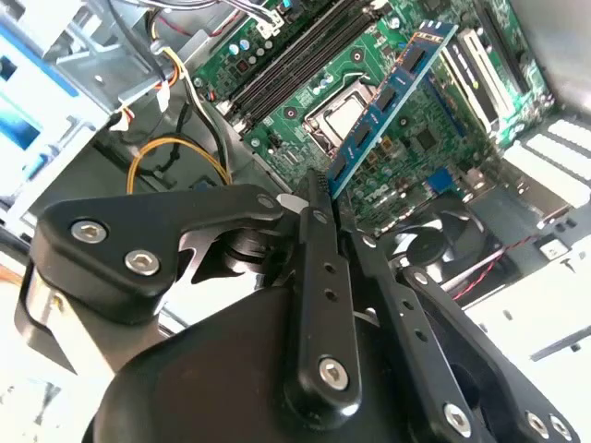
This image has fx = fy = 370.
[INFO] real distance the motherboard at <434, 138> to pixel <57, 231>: 344 millimetres
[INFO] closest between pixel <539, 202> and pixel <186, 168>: pixel <539, 202>
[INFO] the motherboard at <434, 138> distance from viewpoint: 352 millimetres
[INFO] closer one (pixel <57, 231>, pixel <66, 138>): pixel <57, 231>
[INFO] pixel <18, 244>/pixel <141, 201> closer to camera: pixel <141, 201>
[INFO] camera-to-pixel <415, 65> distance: 141 millimetres
